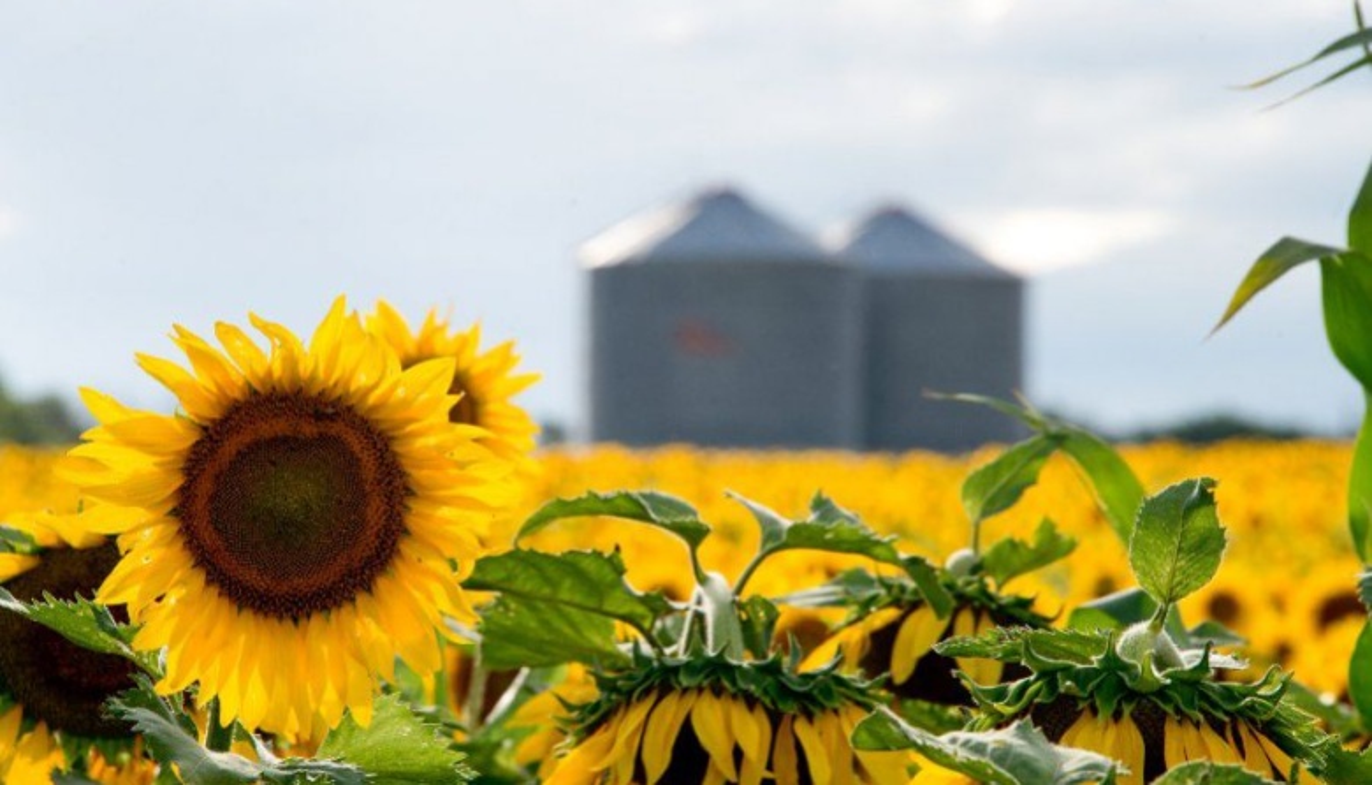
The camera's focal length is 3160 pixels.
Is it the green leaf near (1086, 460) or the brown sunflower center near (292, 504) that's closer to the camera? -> The brown sunflower center
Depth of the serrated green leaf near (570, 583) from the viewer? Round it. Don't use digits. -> Two hundred seven centimetres
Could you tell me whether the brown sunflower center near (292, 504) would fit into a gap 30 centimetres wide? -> Yep
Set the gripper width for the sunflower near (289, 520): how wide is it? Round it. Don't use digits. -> Twenty-six centimetres
